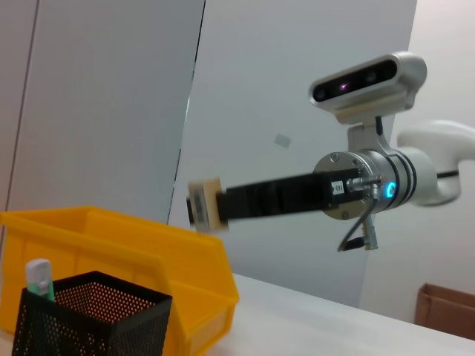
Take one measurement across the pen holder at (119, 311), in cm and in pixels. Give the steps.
Actual size ≈ 9.7 cm
Edges: (18, 313), (169, 313)
Size in the image = 169 - 18 = 151 px
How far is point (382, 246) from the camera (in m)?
2.951
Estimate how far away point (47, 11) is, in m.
0.532
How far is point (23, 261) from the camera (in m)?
0.437
